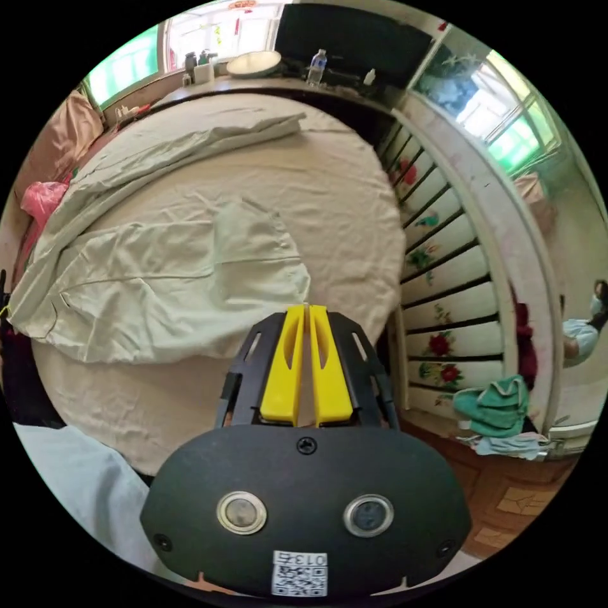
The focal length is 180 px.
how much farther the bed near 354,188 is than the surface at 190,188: 6.9 cm
